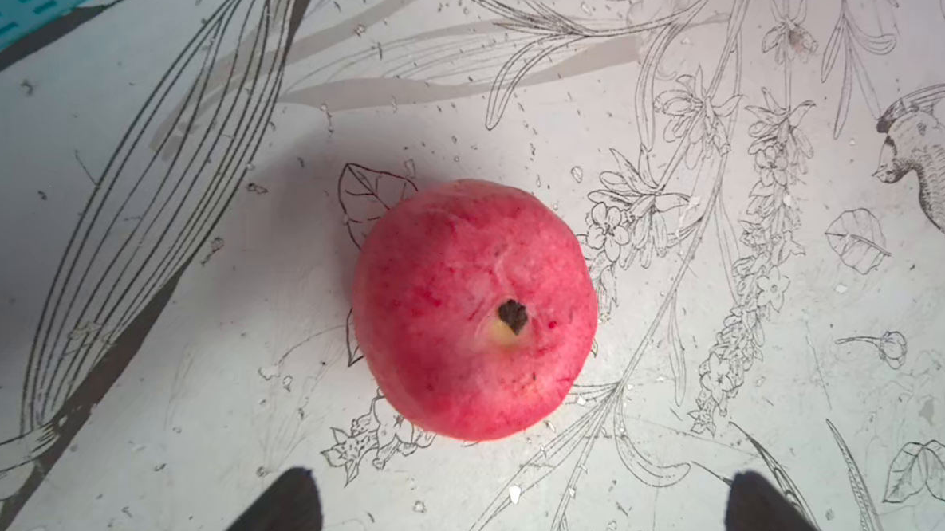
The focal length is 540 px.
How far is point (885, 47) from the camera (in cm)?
31.1
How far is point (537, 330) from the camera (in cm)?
14.3
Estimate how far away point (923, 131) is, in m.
0.318
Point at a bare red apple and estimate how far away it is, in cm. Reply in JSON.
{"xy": [474, 308], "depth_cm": 13.5}
